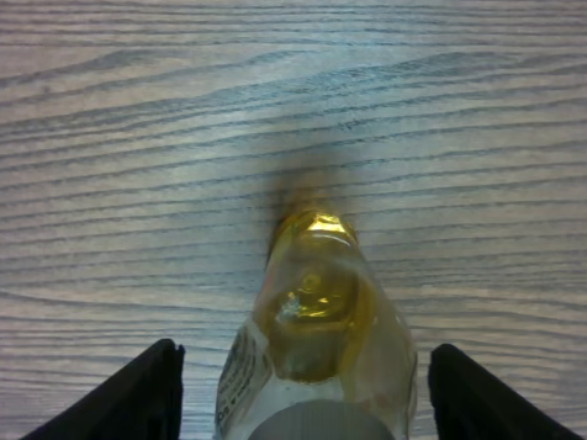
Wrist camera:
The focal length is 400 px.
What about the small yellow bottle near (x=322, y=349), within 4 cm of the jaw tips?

yes

